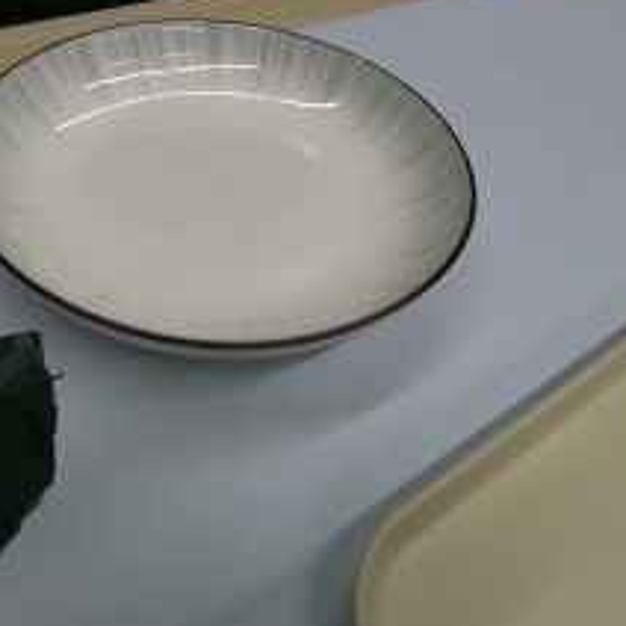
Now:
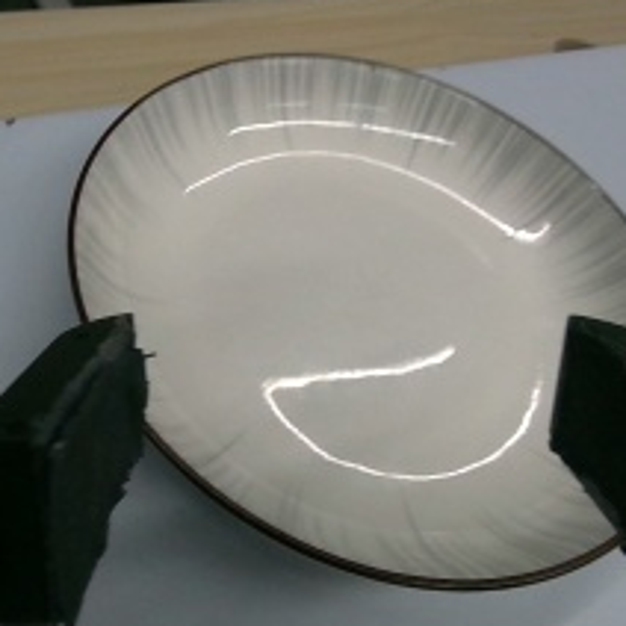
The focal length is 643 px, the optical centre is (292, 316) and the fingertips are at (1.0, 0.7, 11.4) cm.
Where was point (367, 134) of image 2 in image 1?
[216, 74]
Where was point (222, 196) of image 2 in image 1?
[92, 135]
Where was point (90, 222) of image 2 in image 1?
out of view
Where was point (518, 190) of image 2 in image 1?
[346, 98]
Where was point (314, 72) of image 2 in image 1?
[161, 32]
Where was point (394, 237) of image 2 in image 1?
[247, 150]
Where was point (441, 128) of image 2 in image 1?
[277, 61]
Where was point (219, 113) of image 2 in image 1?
[83, 73]
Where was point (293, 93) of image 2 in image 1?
[146, 50]
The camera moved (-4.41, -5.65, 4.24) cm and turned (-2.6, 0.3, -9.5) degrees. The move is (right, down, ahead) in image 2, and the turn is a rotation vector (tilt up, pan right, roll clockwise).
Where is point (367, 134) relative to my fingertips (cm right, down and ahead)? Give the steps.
Match in image 1: (216, 74)
Lens distortion: small
With the camera's turn undone = (216, 74) rotated by (2.6, -0.3, 9.5) degrees = (255, 30)
Shift in x = 255 - 367 = -112 px
Pixels from centre = 255 - 292 = -37 px
Depth = (focal length * move right - pixels from centre * move ahead) / shift = (643 * (-4.41) - (-37) * 4.24) / (-112) = (-2835.63 - (-156.88)) / (-112) = -2678.75 / (-112) = 23.9 cm
Right of the camera = (x - centre x) * depth / focal length = (367 - 292) * 23.9 / 643 = 2.8 cm
Down from the camera = (y - centre y) * depth / focal length = (134 - 316) * 23.9 / 643 = -6.8 cm
From the fingertips = (right, down, depth) - fingertips = (2.8, -6.8, 23.9) - (1.0, 0.7, 11.4) = (1.8, -7.5, 12.5) cm
Is that point where the fingertips would close? no
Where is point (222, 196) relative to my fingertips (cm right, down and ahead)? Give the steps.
Match in image 1: (92, 135)
Lens distortion: small
With the camera's turn undone = (92, 135) rotated by (2.6, -0.3, 9.5) degrees = (121, 71)
Shift in y = 71 - 196 = -125 px
Pixels from centre = 71 - 316 = -245 px
Depth = (focal length * move down - pixels from centre * move ahead) / shift = (643 * (-5.65) - (-245) * 4.24) / (-125) = (-3632.95 - (-1038.8)) / (-125) = -2594.15 / (-125) = 20.8 cm
Right of the camera = (x - centre x) * depth / focal length = (222 - 292) * 20.8 / 643 = -2.3 cm
Down from the camera = (y - centre y) * depth / focal length = (196 - 316) * 20.8 / 643 = -3.9 cm
From the fingertips = (right, down, depth) - fingertips = (-2.3, -3.9, 20.8) - (1.0, 0.7, 11.4) = (-3.3, -4.6, 9.4) cm
Is that point where the fingertips would close? no
